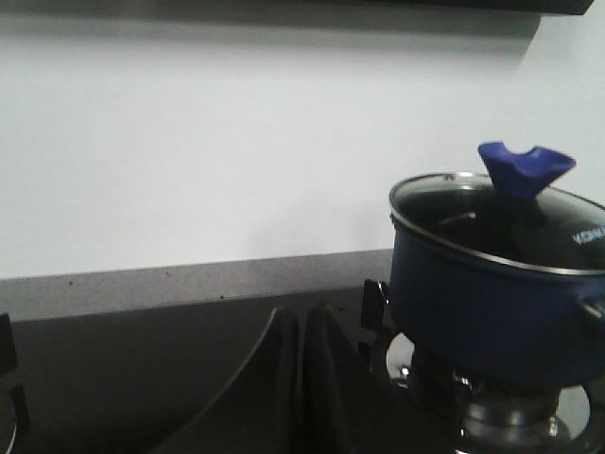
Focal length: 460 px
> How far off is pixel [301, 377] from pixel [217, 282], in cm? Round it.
roughly 43 centimetres
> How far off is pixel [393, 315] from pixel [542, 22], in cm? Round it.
roughly 45 centimetres
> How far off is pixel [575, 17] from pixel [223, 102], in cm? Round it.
roughly 45 centimetres
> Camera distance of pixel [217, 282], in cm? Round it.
Approximately 52 centimetres.
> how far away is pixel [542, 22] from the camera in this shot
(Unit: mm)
578 millimetres.
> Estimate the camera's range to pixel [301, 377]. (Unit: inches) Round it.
Maybe 4 inches.
